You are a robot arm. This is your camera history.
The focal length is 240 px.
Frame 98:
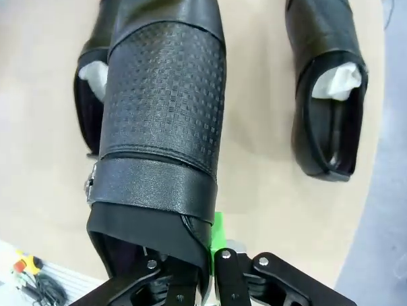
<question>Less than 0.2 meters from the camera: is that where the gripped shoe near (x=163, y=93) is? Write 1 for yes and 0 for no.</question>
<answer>1</answer>
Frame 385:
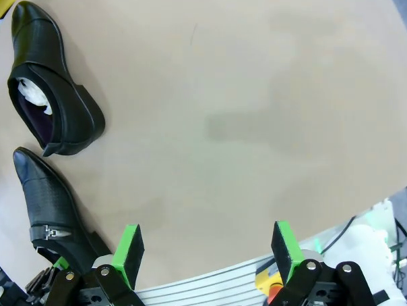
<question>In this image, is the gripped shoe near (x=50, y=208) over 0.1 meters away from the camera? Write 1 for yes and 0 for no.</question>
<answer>1</answer>
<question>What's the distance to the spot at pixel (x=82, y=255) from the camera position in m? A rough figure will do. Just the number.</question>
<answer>0.34</answer>
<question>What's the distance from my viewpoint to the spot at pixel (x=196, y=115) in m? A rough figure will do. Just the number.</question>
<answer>0.29</answer>
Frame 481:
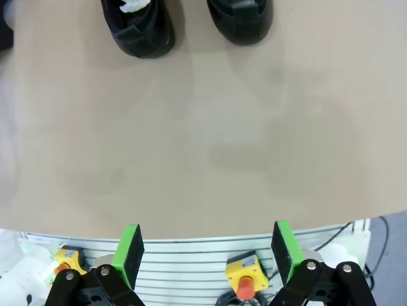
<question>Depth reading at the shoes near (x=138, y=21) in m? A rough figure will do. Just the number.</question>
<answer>0.22</answer>
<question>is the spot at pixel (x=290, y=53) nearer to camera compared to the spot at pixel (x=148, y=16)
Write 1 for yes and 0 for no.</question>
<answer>0</answer>
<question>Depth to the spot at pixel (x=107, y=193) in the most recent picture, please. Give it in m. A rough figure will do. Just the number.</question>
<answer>0.38</answer>
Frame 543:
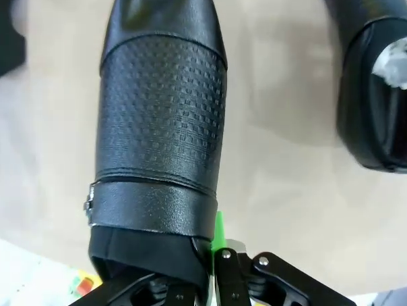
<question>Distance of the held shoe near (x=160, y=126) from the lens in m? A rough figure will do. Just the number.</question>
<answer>0.10</answer>
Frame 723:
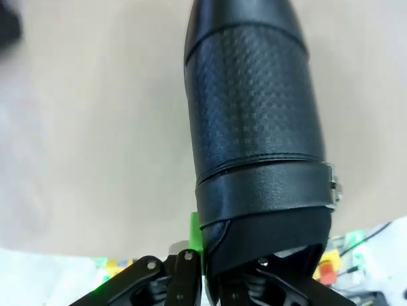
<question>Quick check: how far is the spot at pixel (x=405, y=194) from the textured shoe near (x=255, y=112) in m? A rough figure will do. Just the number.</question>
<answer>0.34</answer>
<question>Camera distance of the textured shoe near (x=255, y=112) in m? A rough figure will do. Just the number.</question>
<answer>0.10</answer>
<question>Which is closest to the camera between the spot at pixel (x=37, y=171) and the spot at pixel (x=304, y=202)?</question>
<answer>spot at pixel (x=304, y=202)</answer>
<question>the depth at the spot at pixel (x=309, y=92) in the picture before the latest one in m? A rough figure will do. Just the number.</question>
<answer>0.23</answer>
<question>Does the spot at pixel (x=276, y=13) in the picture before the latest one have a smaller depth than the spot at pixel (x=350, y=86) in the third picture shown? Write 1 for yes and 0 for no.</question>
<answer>1</answer>
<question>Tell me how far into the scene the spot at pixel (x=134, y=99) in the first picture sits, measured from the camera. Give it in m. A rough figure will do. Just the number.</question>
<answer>0.10</answer>
